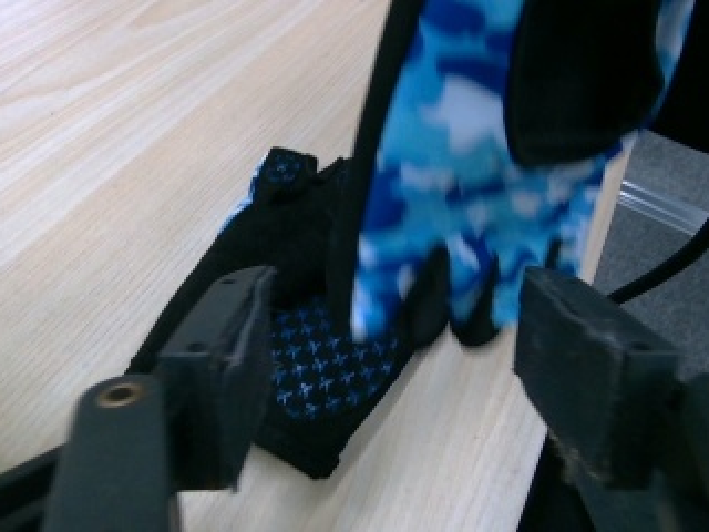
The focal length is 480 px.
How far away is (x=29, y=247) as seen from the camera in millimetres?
175

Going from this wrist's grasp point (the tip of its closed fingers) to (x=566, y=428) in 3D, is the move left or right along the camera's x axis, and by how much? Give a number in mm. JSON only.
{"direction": "right", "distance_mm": 24}

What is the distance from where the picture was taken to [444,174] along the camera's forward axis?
0.090 meters

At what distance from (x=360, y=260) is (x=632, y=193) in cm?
144.8

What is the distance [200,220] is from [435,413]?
0.378 feet

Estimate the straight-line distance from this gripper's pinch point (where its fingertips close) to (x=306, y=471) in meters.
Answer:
0.064

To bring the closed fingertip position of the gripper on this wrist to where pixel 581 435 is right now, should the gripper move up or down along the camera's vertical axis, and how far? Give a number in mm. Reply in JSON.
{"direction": "down", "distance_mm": 19}

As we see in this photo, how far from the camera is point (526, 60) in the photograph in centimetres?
8.4

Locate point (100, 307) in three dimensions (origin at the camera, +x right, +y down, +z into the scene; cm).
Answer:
(-8.8, 1.4, 16.6)

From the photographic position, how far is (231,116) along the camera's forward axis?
0.741 ft

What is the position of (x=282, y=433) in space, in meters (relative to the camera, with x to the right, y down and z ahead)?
(-0.021, 0.049, 0.140)

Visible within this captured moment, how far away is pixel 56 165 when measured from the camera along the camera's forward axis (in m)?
0.197

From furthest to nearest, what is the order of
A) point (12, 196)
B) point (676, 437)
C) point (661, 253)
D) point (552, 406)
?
point (661, 253) → point (12, 196) → point (552, 406) → point (676, 437)

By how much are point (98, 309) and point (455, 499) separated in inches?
5.25

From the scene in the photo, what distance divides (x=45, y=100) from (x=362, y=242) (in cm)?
20.2

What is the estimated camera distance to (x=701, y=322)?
43.00 inches

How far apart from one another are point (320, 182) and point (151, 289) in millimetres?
74

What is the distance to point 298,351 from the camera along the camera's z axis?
0.504 ft

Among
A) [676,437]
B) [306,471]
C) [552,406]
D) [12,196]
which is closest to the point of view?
[676,437]

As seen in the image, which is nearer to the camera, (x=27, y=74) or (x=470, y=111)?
(x=470, y=111)

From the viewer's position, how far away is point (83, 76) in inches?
8.95

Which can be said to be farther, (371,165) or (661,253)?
(661,253)

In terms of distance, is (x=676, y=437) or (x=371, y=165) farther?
(x=371, y=165)

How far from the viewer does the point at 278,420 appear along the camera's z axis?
0.464ft

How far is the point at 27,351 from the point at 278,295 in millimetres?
82

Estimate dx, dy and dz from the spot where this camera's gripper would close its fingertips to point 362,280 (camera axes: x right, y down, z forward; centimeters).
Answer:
(-0.9, -0.5, -2.2)

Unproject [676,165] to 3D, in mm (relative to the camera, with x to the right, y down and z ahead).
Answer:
(948, -297, 1400)
